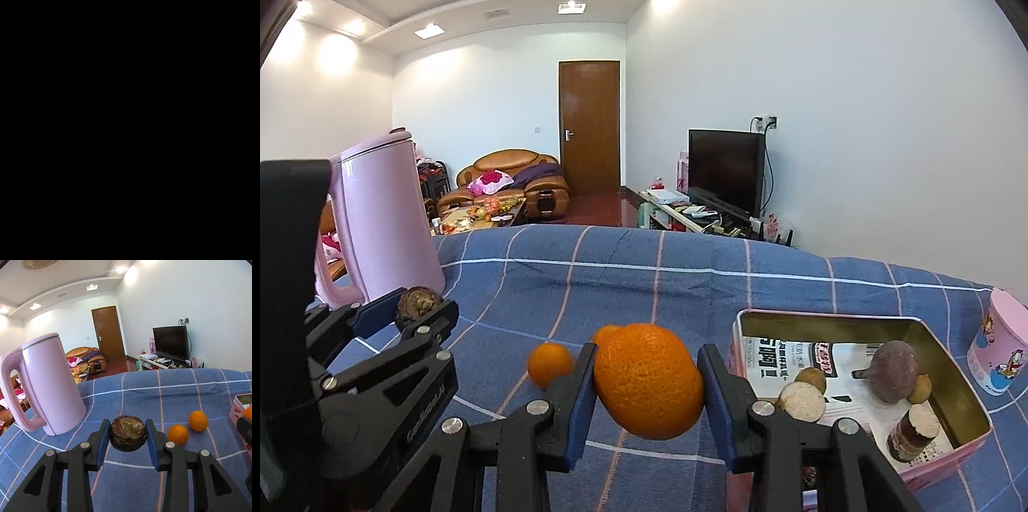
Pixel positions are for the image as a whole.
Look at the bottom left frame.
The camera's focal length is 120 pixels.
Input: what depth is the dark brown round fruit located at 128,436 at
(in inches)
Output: 3.8 inches.
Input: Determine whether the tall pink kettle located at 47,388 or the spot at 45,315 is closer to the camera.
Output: The tall pink kettle located at 47,388.
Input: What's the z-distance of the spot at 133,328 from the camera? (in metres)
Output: 3.062 metres.
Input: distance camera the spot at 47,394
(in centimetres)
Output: 19.9 centimetres.
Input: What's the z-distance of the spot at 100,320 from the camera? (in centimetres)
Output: 363.5 centimetres.
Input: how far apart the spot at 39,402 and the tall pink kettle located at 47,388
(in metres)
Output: 0.036 metres.
